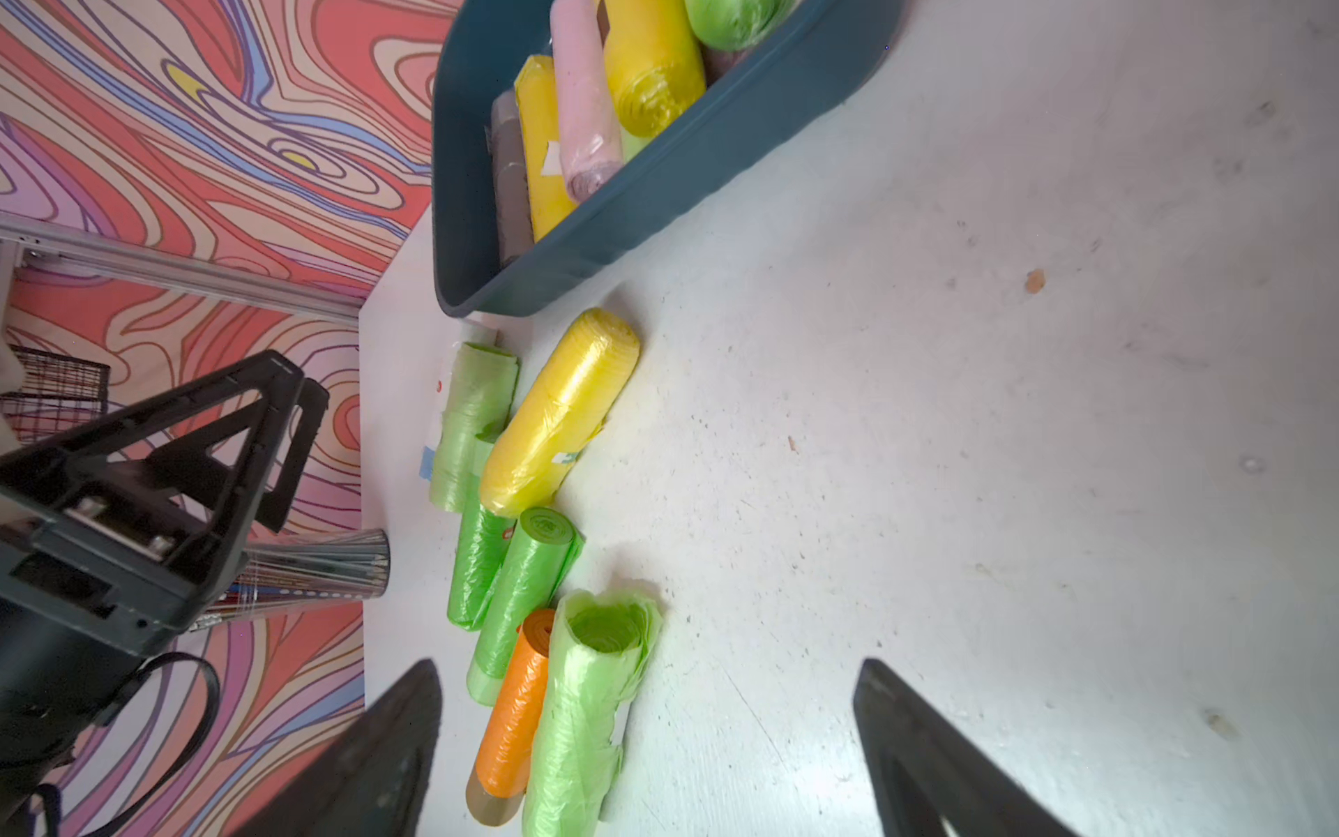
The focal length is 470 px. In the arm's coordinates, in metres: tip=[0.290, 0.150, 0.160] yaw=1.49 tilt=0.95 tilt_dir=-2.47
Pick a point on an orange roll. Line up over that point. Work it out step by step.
Orange roll: pixel (495, 789)
Spot straight below the gripper: (889, 591)
Gap right in the image ≈ -0.265 m
Gap up in the image ≈ -0.154 m
Image right, in the arm's axes = (cos(yaw), sin(yaw)) = (cos(1.49), sin(1.49)) = (0.081, 0.997)
Image up, in the arm's axes = (-sin(yaw), cos(yaw)) = (-0.997, 0.081)
Move = gap right · image right + gap up · image up = -0.265 · (0.081, 0.997) + (-0.154) · (-0.997, 0.081) = (0.132, -0.277) m
Target = tip + move = (0.290, 0.150) + (0.132, -0.277) = (0.422, -0.127) m
Length of the move = √(0.132² + (-0.277)²) = 0.307 m
Lined up already (within 0.02 m)? 0.307 ≥ 0.02, so no
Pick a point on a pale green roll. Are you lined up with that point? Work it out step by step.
Pale green roll: pixel (485, 367)
Spot straight below the gripper: (889, 591)
Gap right in the image ≈ -0.293 m
Gap up in the image ≈ 0.138 m
Image right, in the arm's axes = (cos(yaw), sin(yaw)) = (cos(1.49), sin(1.49)) = (0.081, 0.997)
Image up, in the arm's axes = (-sin(yaw), cos(yaw)) = (-0.997, 0.081)
Move = gap right · image right + gap up · image up = -0.293 · (0.081, 0.997) + 0.138 · (-0.997, 0.081) = (-0.161, -0.281) m
Target = tip + move = (0.290, 0.150) + (-0.161, -0.281) = (0.129, -0.131) m
Length of the move = √((-0.161)² + (-0.281)²) = 0.324 m
Lined up (within 0.02 m)? 0.324 ≥ 0.02, so no
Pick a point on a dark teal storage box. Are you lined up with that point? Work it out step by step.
Dark teal storage box: pixel (811, 65)
Spot straight below the gripper: (889, 591)
Gap right in the image ≈ 0.003 m
Gap up in the image ≈ 0.198 m
Image right, in the arm's axes = (cos(yaw), sin(yaw)) = (cos(1.49), sin(1.49)) = (0.081, 0.997)
Image up, in the arm's axes = (-sin(yaw), cos(yaw)) = (-0.997, 0.081)
Move = gap right · image right + gap up · image up = 0.003 · (0.081, 0.997) + 0.198 · (-0.997, 0.081) = (-0.197, 0.019) m
Target = tip + move = (0.290, 0.150) + (-0.197, 0.019) = (0.093, 0.169) m
Length of the move = √((-0.197)² + 0.019²) = 0.198 m
Lined up (within 0.02 m)? 0.198 ≥ 0.02, so no
